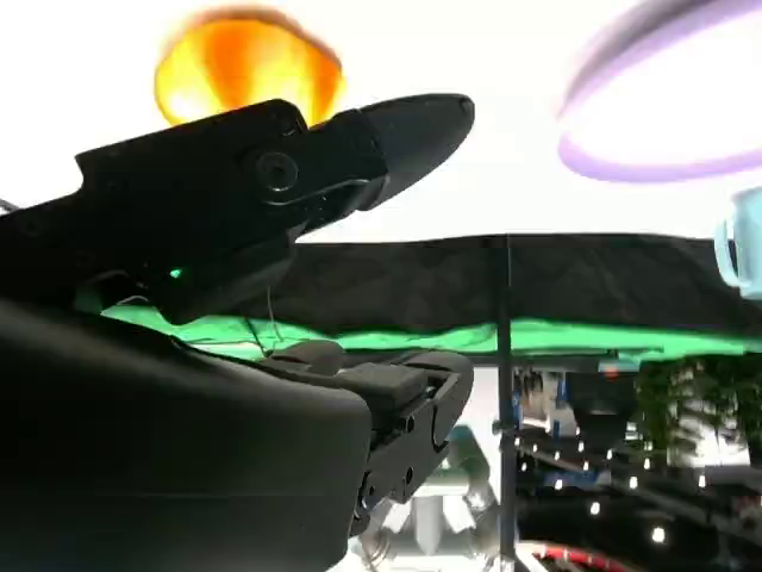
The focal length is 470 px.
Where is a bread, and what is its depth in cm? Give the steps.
Location: (248, 66)
Edges: (157, 66), (341, 66)
Size in pixels = 341 - 157 = 184 px
Real size ~ 9.4 cm
Distance from the camera = focal length * real size / size in pixels = 470 * 9.4 / 184 = 24.0 cm
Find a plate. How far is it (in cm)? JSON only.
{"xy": [667, 132], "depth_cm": 31.6}
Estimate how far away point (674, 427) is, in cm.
360.5
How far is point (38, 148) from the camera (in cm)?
36.0
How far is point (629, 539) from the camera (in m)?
4.473
